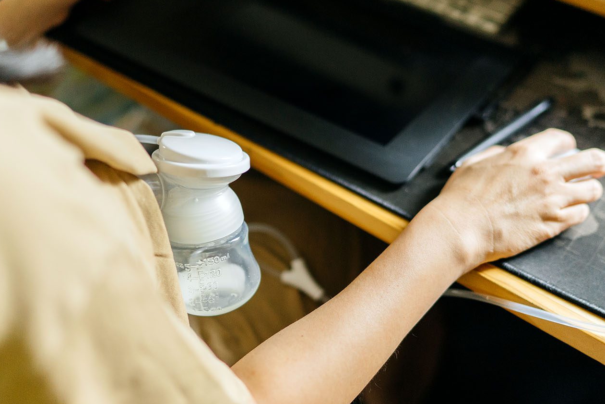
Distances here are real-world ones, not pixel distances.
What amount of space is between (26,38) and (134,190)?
0.58m

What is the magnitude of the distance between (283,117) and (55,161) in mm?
457

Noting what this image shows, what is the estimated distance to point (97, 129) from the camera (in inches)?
14.5

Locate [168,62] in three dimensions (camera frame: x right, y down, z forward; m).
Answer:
(-0.19, -0.20, 0.80)

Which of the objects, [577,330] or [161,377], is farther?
[577,330]

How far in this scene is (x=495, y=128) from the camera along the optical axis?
29.2 inches

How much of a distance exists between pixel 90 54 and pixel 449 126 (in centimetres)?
53

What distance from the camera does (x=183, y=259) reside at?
1.90 feet

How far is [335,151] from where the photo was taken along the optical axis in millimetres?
691

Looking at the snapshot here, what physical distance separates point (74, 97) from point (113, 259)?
3.26 feet

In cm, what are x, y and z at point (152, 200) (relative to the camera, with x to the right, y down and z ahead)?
(-12, 0, 43)

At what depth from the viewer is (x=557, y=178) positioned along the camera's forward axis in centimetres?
63

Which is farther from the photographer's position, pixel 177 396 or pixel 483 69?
pixel 483 69

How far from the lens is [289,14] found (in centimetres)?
90

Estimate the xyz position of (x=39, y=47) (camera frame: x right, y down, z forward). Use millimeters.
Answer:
(-315, -185, 660)

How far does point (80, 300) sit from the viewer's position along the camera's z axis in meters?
0.29

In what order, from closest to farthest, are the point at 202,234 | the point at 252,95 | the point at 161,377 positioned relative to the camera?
the point at 161,377, the point at 202,234, the point at 252,95

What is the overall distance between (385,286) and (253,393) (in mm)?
174

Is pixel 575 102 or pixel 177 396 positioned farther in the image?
pixel 575 102

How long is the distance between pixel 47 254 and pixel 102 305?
1.6 inches

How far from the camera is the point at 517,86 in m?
0.80

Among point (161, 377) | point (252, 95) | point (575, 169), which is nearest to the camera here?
point (161, 377)

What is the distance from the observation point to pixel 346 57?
84cm
